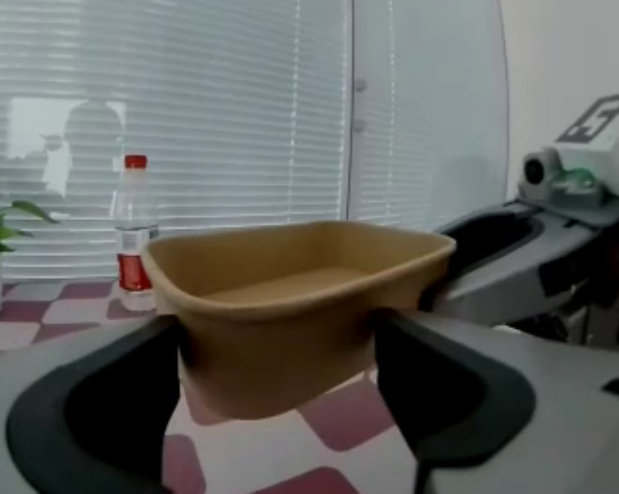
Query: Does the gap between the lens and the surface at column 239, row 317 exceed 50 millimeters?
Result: yes
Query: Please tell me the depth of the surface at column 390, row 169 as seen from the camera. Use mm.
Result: approximately 816 millimeters
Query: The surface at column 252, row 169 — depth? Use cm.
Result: approximately 58.7 centimeters
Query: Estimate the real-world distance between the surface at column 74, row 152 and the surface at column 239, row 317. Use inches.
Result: approximately 21.0 inches
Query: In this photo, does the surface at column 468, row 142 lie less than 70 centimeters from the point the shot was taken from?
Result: no
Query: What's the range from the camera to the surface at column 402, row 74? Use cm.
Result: approximately 76.2 centimeters
